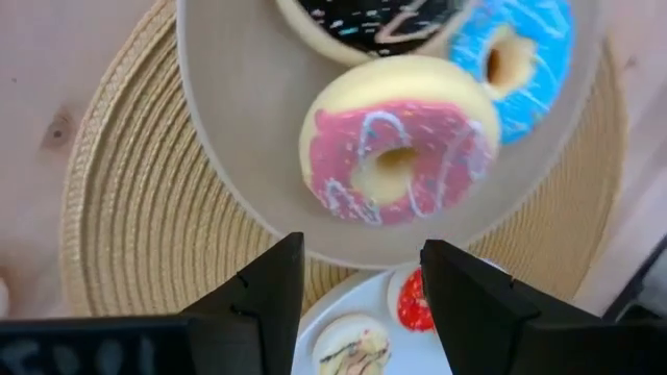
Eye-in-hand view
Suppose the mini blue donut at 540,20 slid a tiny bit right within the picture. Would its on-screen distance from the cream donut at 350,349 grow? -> yes
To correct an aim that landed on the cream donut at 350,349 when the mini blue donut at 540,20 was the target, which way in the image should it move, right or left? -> right
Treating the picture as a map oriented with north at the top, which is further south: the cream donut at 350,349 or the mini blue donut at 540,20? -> the cream donut
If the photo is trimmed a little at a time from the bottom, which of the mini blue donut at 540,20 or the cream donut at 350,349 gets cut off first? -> the cream donut
